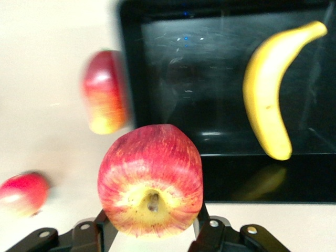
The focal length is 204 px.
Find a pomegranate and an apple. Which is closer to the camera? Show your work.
Pomegranate: at (22, 193), depth ≈ 35.4 cm
Apple: at (150, 181), depth ≈ 11.2 cm
Comparison: 11.2 < 35.4
Answer: apple
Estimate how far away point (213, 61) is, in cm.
28.3
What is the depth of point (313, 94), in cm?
29.0
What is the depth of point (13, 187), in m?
0.35
